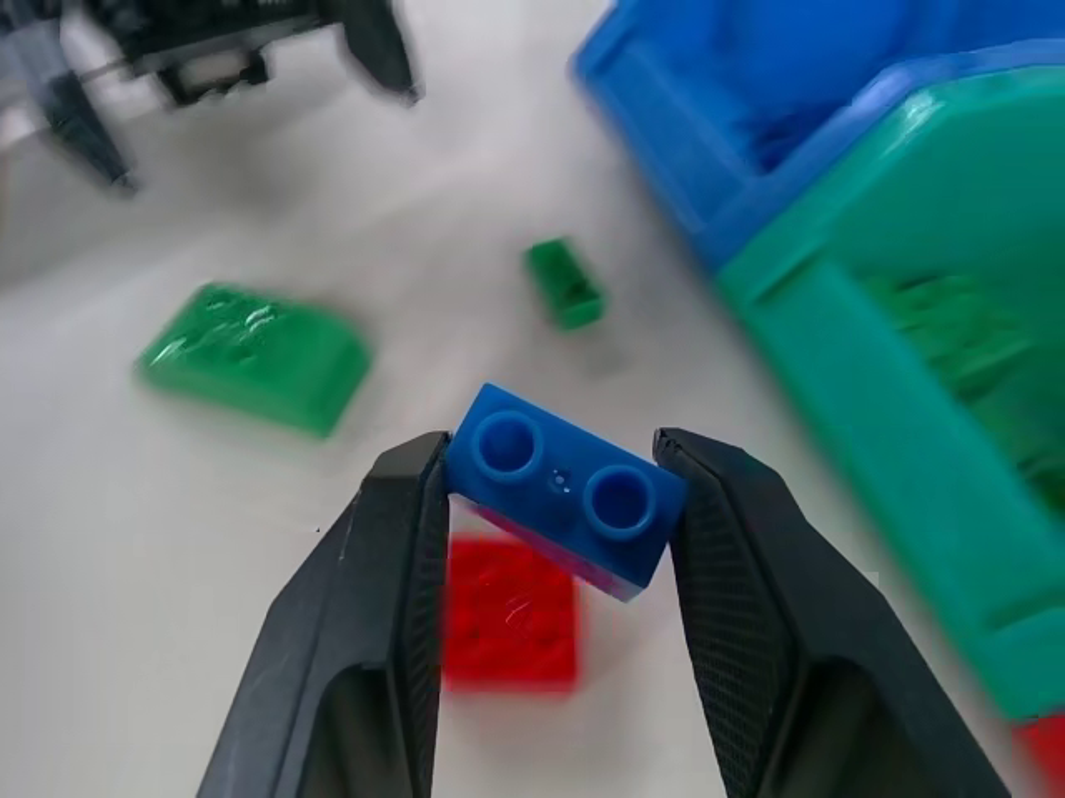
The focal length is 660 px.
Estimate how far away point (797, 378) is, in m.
0.172
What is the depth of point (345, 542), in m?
0.070
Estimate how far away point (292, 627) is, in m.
0.062
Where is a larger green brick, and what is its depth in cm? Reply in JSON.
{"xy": [263, 356], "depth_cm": 18.3}
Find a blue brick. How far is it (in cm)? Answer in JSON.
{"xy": [601, 507], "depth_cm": 8.9}
